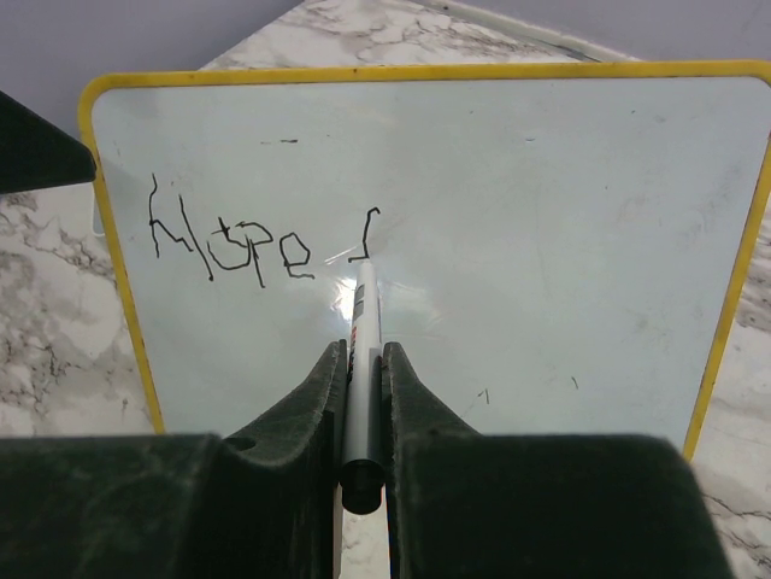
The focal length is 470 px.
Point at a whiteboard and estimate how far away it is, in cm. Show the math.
Position in the image: (555, 229)
Endpoints: (109, 239), (736, 257)
Size in the image = sqrt((736 - 109)^2 + (257 - 239)^2) = 627 px
Real size: about 29.3 cm
Distance from the camera = focal length * real size / size in the image = 470 * 29.3 / 627 = 22.0 cm
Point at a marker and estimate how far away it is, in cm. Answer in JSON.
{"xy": [363, 475], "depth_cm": 9.4}
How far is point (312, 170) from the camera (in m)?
0.210
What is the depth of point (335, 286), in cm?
23.0
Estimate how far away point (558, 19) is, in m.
0.533
